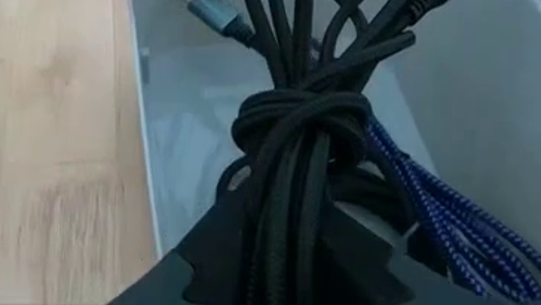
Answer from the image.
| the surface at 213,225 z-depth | 8.4 cm |
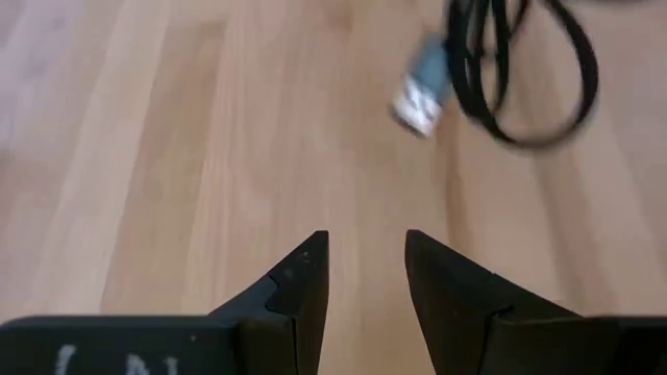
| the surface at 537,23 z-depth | 21.4 cm |
